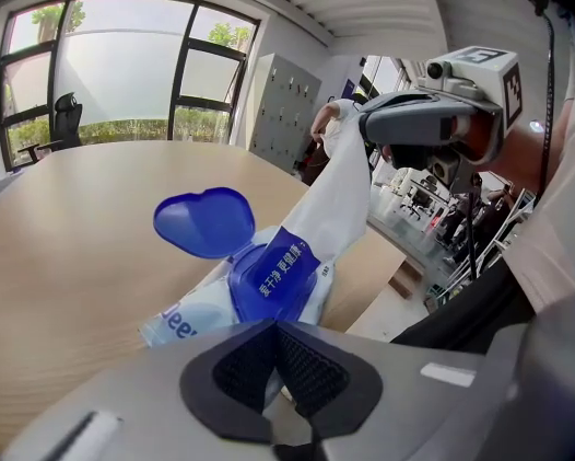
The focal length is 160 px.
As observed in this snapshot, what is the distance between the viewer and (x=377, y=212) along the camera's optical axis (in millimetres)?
2720

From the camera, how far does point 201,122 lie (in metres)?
2.176

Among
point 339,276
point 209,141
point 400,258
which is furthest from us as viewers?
point 209,141

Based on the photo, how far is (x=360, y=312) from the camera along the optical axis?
0.214 m

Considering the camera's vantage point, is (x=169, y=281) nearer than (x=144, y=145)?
Yes

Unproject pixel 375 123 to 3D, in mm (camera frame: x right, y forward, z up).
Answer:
(70, 110, 84)

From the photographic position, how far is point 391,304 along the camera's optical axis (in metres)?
1.439

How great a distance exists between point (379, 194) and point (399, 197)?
0.485 metres

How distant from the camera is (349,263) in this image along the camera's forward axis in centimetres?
29.9

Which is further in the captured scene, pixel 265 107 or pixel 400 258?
pixel 265 107

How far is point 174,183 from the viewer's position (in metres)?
0.336

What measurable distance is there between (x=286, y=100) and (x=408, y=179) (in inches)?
123.32

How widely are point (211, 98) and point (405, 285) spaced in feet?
11.932

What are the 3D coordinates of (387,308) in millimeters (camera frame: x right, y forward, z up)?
(984, 1388, -738)

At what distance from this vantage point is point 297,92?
2.050 meters

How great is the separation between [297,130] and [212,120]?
1.401m

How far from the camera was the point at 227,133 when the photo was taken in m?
2.509

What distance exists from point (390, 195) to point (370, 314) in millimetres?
3408

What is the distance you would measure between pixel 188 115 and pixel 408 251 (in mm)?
3760

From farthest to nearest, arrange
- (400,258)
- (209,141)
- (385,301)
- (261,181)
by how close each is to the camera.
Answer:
(209,141) > (385,301) > (261,181) > (400,258)

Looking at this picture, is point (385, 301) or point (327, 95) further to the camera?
point (327, 95)

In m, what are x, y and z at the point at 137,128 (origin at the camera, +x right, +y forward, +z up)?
(-2.113, 1.613, 1.520)

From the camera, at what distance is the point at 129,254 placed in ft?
0.518
